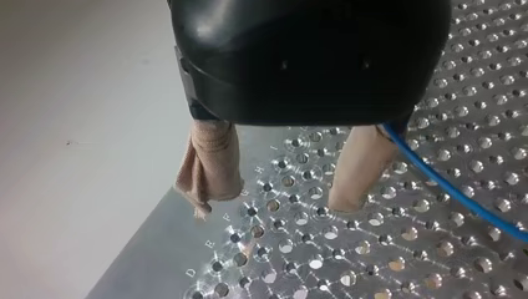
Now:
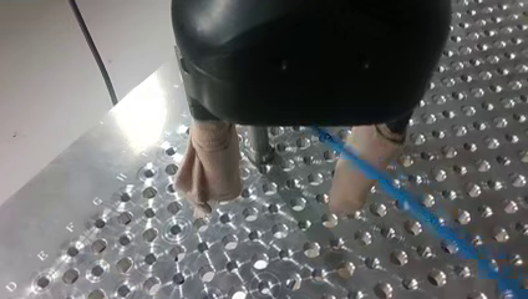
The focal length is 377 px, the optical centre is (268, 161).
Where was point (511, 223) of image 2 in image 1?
out of view
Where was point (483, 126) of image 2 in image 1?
out of view
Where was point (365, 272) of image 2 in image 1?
[511, 235]
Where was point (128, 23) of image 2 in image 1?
[159, 22]
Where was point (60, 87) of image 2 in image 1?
[104, 93]
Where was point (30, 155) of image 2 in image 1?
[86, 160]
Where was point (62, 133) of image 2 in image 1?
[113, 137]
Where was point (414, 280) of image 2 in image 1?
out of view
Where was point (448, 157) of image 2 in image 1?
out of view
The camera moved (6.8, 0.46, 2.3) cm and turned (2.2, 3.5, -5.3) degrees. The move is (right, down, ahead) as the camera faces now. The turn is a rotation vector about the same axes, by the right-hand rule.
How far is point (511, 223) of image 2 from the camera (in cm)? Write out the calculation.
In image 1: out of view, so can't triangulate
Estimated depth ≈ 20.6 cm
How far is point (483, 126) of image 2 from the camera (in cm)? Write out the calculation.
In image 1: out of view, so can't triangulate
Estimated depth ≈ 24.6 cm
